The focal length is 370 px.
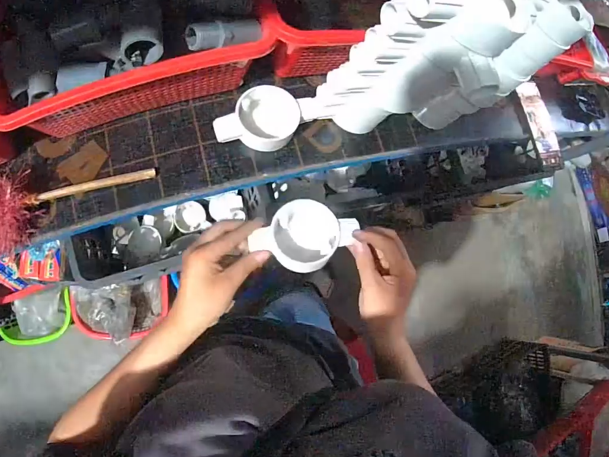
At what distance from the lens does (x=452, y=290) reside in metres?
1.417

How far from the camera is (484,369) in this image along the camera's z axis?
116.7cm

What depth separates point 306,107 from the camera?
37.8 centimetres

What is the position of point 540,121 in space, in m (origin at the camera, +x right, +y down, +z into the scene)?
(0.385, -0.180, 0.483)

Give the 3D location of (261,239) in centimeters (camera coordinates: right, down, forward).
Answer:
(-4.1, 1.1, 34.5)

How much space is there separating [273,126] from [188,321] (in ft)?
0.710

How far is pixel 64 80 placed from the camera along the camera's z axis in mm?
249

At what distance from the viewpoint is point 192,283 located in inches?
12.37

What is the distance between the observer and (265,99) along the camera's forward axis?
1.249 ft

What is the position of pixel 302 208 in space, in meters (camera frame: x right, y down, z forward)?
(-0.001, -0.020, 0.364)

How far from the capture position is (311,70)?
0.372 metres

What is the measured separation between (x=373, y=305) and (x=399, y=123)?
0.226 meters

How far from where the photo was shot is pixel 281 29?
281 mm

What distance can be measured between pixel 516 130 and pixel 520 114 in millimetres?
33

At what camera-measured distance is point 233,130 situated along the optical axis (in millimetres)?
360
